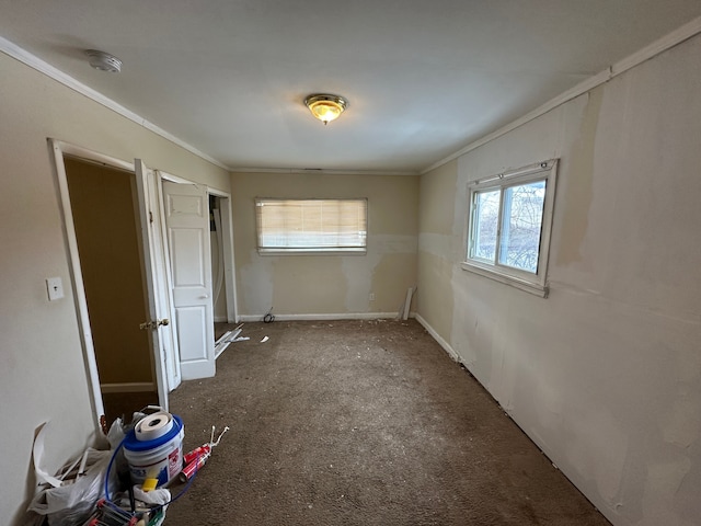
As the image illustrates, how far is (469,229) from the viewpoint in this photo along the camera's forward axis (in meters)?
3.07

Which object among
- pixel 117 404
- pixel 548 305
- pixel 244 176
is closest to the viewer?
pixel 548 305

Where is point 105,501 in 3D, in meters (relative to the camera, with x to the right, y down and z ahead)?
(-1.27, 1.24, 1.47)

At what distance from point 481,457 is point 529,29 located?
243cm

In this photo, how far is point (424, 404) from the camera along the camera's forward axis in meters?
2.51

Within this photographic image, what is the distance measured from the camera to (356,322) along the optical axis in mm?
4582

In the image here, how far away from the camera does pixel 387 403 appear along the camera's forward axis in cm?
253

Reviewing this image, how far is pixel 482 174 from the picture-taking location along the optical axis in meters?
2.77

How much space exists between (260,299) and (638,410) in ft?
14.1

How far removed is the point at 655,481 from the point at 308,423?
201cm

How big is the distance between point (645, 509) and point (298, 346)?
312 cm

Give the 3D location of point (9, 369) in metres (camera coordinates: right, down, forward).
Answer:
(-1.58, 0.50, 1.32)

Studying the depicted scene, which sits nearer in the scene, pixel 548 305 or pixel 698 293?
pixel 698 293

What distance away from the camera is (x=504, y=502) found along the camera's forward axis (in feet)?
5.34

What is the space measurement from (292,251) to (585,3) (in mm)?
3985

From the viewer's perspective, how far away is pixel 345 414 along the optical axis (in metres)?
2.38

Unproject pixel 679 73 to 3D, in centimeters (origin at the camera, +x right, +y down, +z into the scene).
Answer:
(141, -81, 121)

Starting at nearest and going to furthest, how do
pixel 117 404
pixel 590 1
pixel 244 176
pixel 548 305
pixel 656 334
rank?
pixel 590 1 < pixel 656 334 < pixel 548 305 < pixel 117 404 < pixel 244 176

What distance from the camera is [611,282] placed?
4.92ft

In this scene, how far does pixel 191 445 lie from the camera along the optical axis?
203 centimetres

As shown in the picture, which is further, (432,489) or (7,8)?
(432,489)

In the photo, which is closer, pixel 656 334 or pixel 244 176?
pixel 656 334

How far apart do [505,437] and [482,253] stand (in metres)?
1.65
